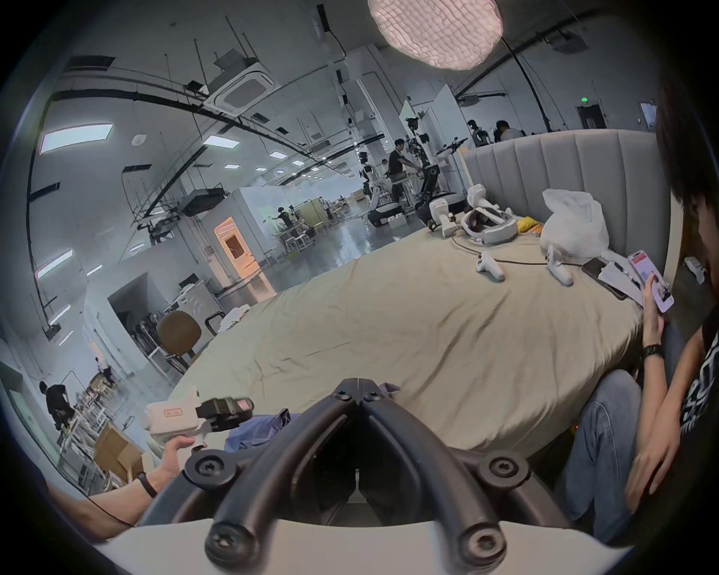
### Find the distance between the surface at (412, 115) and the camera. Answer in cm. A rough figure will do. Leave out the unit.
289

### What distance separates the surface at (427, 212) from the camera? Answer in cm. A rough figure will do. Leave out the unit.
263

### Which is at a greater distance from the camera, the surface at (208, 171) or the surface at (282, 382)?
surface at (208, 171)

### Does the surface at (505, 139) appear deeper in the image than the surface at (265, 155)? Answer yes or no.
No

### Range to the surface at (218, 263)? Answer in cm. A rough figure will do. Leave out the unit.
705

### How far off is the surface at (412, 115) from the surface at (505, 139)? Answer in cm. A rough figure will do. Leave out the unit.
168

### Measure the surface at (208, 171) to the surface at (427, 212), straight line. Answer in cm. A rough figure will do. Leave out the unit.
802

